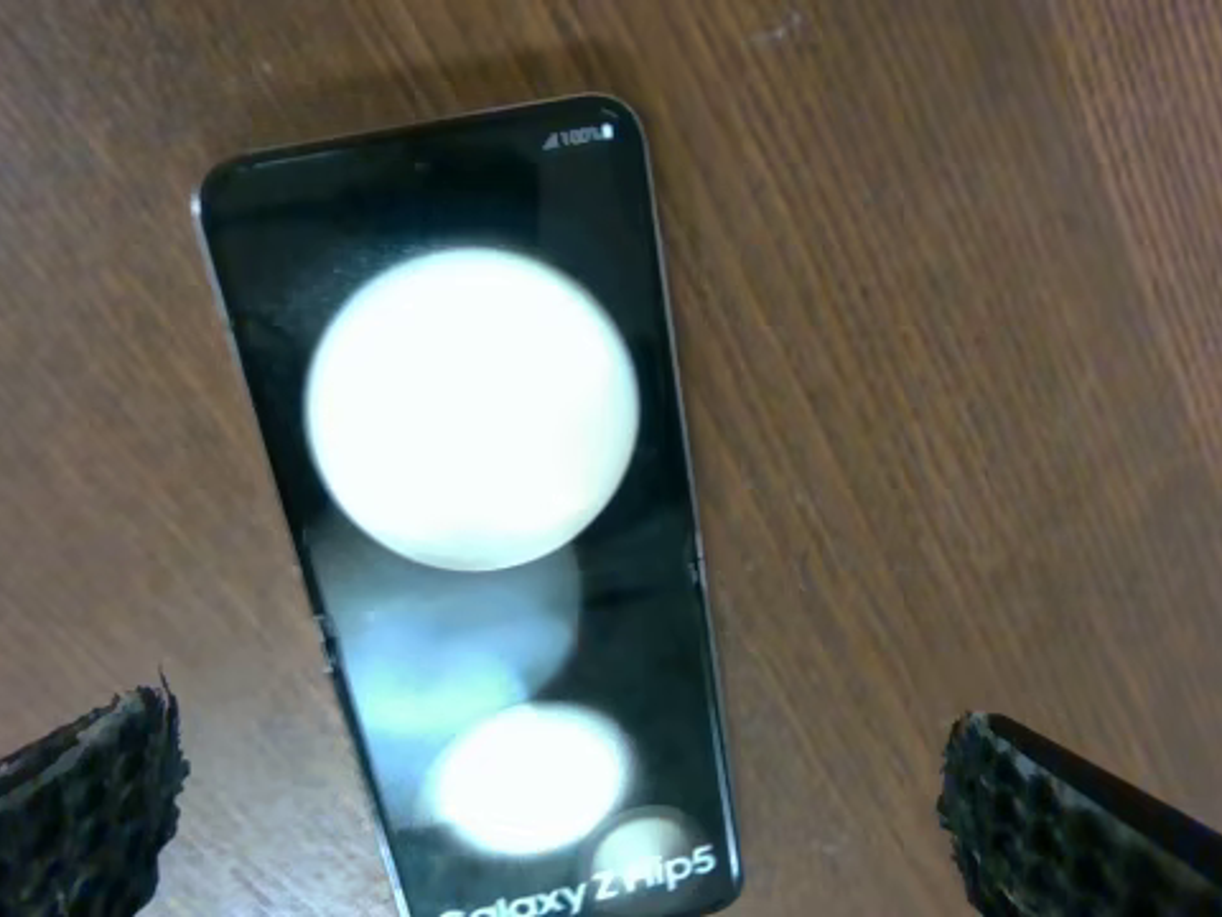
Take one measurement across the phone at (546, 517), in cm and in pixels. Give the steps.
Real size ~ 7.5 cm
Endpoints: (300, 553), (693, 497)
Apparent size = sqrt((693 - 300)**2 + (553 - 497)**2) = 397 px
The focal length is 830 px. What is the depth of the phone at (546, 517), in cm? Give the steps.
Distance from the camera = focal length * real size / apparent size = 830 * 7.5 / 397 = 15.7 cm
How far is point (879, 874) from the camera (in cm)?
19.9
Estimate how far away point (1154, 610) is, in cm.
19.2
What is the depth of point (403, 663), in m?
0.16
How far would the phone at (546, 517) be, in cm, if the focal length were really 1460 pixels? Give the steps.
Distance from the camera = focal length * real size / apparent size = 1460 * 7.5 / 397 = 27.6 cm
